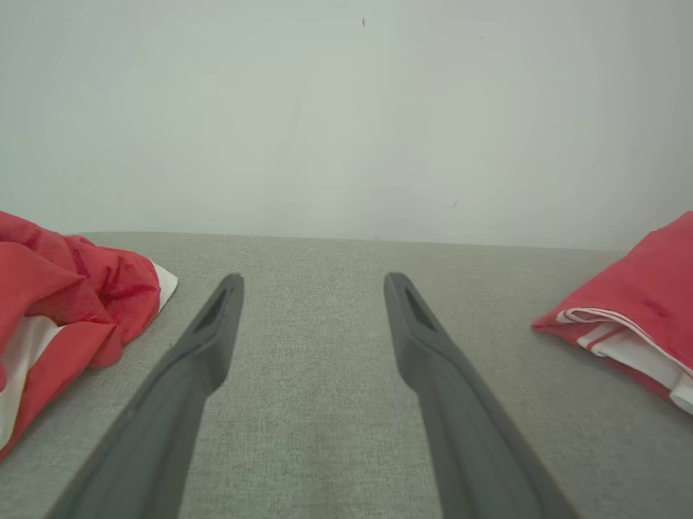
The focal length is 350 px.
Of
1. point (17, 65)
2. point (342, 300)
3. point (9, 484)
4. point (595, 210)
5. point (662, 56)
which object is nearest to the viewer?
point (9, 484)

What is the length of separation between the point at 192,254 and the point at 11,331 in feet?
0.663

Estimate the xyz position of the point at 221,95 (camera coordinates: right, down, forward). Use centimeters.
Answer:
(-17.5, -23.2, 48.1)

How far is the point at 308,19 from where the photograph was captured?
1.505 ft

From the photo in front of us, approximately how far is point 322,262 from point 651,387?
271mm

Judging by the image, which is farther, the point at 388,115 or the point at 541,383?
the point at 388,115

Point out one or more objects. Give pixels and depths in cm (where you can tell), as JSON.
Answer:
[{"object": "pale wall", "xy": [311, 109], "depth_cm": 50.5}, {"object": "folded garment", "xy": [678, 287]}]

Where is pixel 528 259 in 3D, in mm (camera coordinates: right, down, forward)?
(209, 0, 422)

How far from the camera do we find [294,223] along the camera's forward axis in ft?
1.896

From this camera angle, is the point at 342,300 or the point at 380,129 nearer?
the point at 342,300

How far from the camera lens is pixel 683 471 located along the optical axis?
7.61 inches

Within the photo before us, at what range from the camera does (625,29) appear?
515 millimetres

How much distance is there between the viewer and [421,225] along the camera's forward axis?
610 millimetres

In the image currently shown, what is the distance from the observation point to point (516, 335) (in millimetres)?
278

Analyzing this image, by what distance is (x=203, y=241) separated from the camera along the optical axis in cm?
38.2

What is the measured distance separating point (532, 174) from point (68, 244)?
0.631 meters

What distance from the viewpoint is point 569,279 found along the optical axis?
0.381 m

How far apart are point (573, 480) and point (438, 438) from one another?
0.554ft
